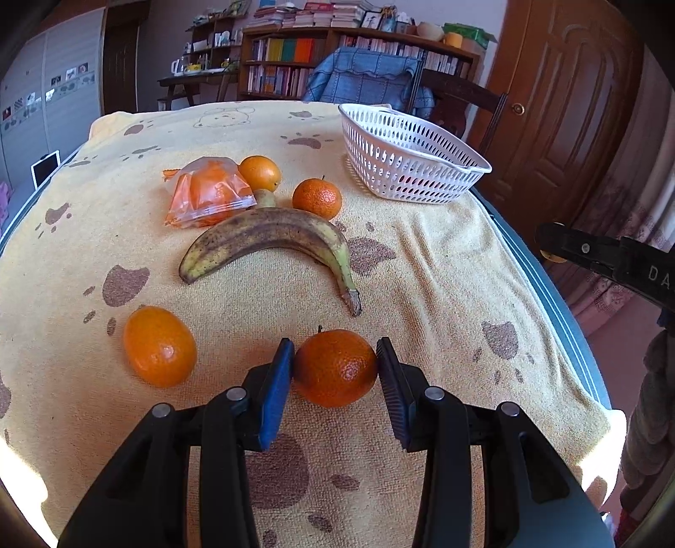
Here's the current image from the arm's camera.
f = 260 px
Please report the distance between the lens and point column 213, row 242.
0.153 m
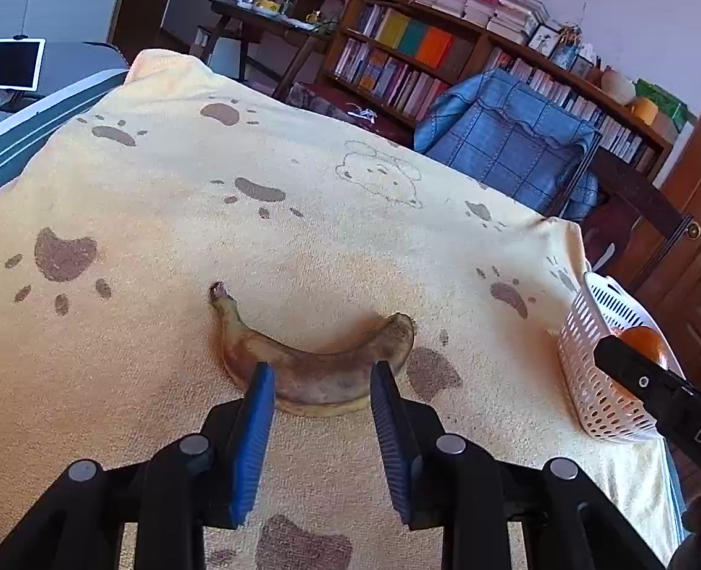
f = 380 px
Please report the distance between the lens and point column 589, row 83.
0.982 m
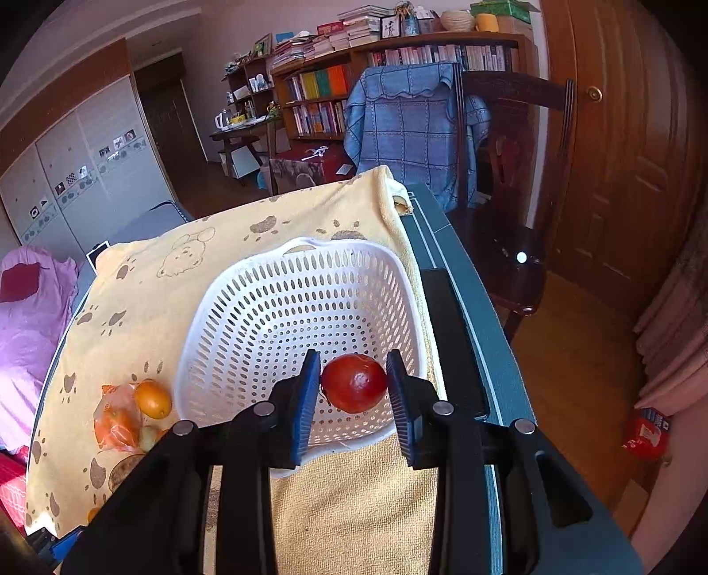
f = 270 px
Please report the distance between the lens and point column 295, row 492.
0.156 m
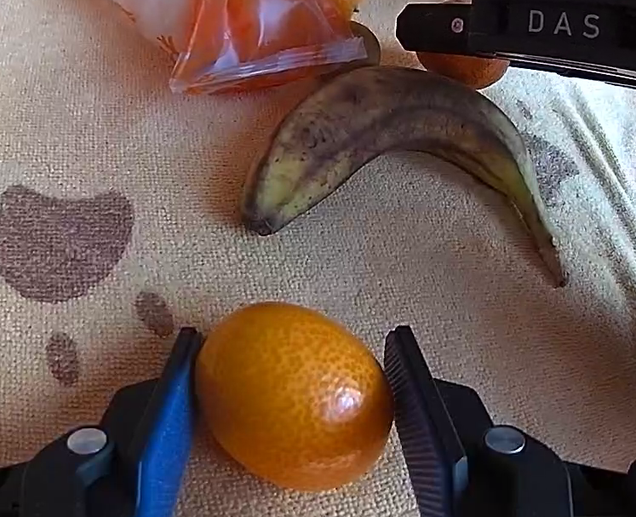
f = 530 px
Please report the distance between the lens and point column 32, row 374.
0.111 m
